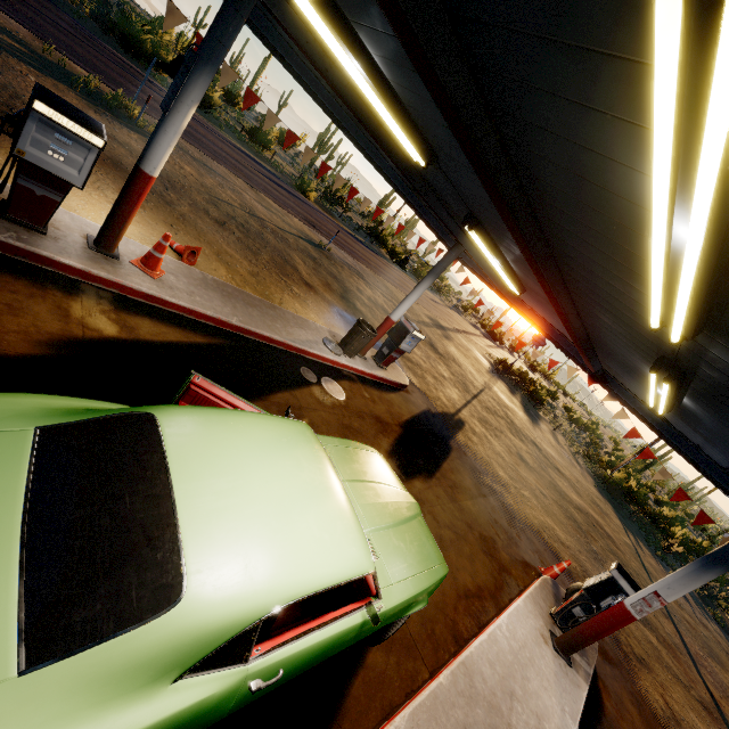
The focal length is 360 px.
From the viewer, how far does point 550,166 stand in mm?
2605

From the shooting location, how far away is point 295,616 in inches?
118

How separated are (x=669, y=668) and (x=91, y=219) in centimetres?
1704

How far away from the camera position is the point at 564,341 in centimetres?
1013

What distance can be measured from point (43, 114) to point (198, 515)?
15.6 feet

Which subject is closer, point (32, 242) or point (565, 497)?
point (32, 242)

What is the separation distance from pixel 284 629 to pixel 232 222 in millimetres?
10946

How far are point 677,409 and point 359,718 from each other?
6451mm

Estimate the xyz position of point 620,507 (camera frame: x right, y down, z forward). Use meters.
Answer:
(17.55, 9.81, 25.02)

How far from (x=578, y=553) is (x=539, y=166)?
1290 cm

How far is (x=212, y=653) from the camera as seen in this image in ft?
6.00

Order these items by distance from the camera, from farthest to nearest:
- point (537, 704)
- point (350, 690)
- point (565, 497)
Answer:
point (565, 497) > point (537, 704) > point (350, 690)

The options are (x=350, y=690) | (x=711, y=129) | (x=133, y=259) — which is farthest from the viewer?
(x=133, y=259)

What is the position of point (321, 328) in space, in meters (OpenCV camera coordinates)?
(-1.13, -0.95, 9.65)

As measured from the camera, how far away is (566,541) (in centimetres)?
1171

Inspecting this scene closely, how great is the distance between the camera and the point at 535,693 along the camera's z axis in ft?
16.2

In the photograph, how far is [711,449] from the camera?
662 cm

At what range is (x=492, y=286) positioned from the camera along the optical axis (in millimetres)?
11742

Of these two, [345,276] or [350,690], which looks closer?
[350,690]

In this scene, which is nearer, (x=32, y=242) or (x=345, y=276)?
(x=32, y=242)

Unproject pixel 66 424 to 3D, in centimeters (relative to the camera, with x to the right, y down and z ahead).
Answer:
(-178, 36, 217)

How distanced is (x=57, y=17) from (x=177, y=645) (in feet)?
71.7

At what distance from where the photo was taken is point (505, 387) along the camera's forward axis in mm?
27594
